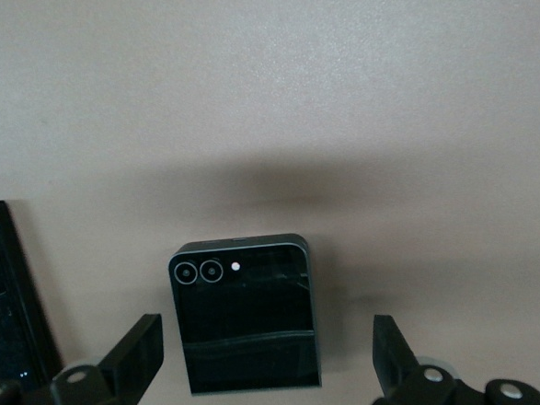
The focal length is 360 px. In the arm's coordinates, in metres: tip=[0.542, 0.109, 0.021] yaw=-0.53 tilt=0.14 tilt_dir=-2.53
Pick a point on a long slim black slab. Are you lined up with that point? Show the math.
Long slim black slab: at (11, 304)
Where the gripper would land: (272, 302)
Gap right in the picture ≈ -0.143 m
Gap up in the picture ≈ -0.005 m
Picture right, in the arm's axes = (cos(yaw), sin(yaw)) = (cos(-0.53), sin(-0.53)) = (0.863, -0.506)
Picture up, in the arm's axes = (-sin(yaw), cos(yaw)) = (0.506, 0.863)
Move = gap right · picture right + gap up · picture up = -0.143 · (0.863, -0.506) + (-0.005) · (0.506, 0.863) = (-0.126, 0.068) m
Target = tip + move = (0.542, 0.109) + (-0.126, 0.068) = (0.416, 0.177) m
Length of the move = √((-0.126)² + 0.068²) = 0.143 m
Lined up (within 0.02 m)? 0.143 ≥ 0.02, so no
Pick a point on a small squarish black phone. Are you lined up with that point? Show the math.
Small squarish black phone: at (245, 318)
Where the gripper would land: (272, 302)
Gap right in the picture ≈ -0.014 m
Gap up in the picture ≈ -0.009 m
Picture right, in the arm's axes = (cos(yaw), sin(yaw)) = (cos(-0.53), sin(-0.53)) = (0.863, -0.506)
Picture up, in the arm's axes = (-sin(yaw), cos(yaw)) = (0.506, 0.863)
Move = gap right · picture right + gap up · picture up = -0.014 · (0.863, -0.506) + (-0.009) · (0.506, 0.863) = (-0.017, -0.001) m
Target = tip + move = (0.542, 0.109) + (-0.017, -0.001) = (0.525, 0.108) m
Length of the move = √((-0.017)² + (-0.001)²) = 0.017 m
Lined up (within 0.02 m)? 0.017 < 0.02, so yes
